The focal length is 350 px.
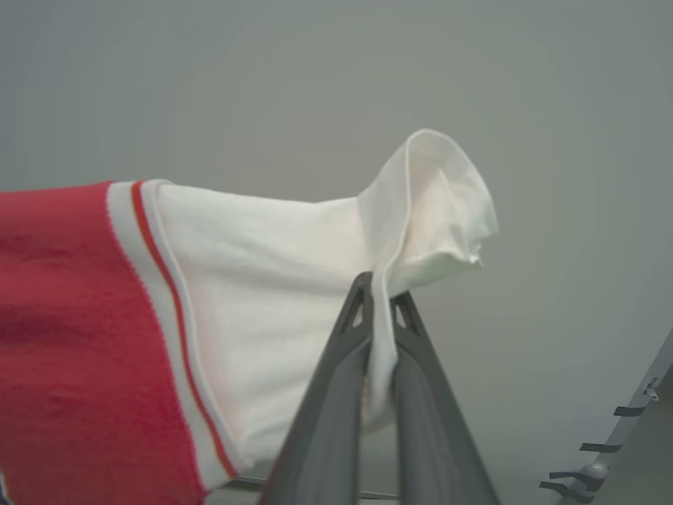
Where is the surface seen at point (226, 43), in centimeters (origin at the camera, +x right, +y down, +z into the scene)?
(-9.7, -18.6, 31.1)

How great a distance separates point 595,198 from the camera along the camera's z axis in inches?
12.35

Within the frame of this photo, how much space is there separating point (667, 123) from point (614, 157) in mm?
51

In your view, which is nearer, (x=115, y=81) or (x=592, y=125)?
(x=592, y=125)

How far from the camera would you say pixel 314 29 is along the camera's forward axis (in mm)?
295

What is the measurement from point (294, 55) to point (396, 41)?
9.1 cm

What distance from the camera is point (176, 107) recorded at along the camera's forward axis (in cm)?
34.1

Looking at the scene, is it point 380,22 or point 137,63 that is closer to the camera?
point 380,22

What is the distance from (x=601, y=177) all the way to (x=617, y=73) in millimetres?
91

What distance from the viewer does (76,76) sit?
34.4 cm

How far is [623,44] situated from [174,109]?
40.8 centimetres

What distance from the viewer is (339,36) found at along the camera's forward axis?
294 mm

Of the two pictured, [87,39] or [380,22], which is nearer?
[380,22]

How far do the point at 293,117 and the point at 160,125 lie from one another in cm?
13.4

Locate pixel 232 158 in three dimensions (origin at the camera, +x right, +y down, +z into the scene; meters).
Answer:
(-0.103, -0.094, 0.354)

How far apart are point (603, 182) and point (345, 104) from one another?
0.853 feet

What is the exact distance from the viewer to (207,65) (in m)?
0.321

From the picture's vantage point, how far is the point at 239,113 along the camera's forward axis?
33.4cm

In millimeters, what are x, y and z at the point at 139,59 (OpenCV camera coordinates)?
(-182, -179, 328)

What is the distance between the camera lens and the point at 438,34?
0.281m

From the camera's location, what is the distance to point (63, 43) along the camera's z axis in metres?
0.332
